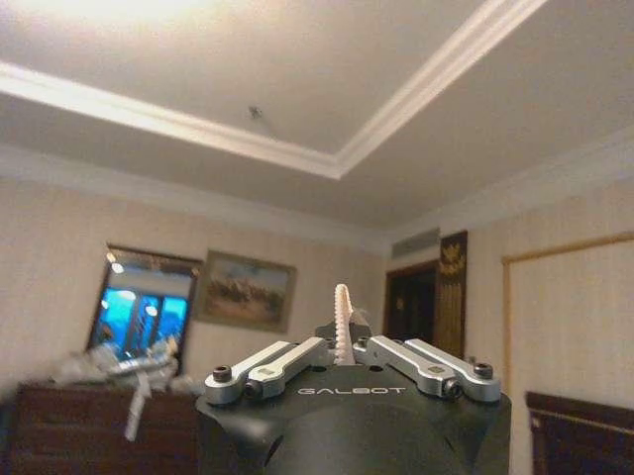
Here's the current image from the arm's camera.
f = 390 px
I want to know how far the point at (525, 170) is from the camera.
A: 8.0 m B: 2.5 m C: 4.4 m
B: 2.5 m

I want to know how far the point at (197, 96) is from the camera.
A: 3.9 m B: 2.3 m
B: 2.3 m

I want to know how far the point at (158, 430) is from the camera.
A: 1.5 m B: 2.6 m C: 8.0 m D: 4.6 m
B: 2.6 m

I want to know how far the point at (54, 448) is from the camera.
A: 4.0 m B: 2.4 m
B: 2.4 m

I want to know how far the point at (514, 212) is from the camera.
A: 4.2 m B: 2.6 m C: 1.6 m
B: 2.6 m

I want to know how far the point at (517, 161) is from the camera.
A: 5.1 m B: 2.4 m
B: 2.4 m

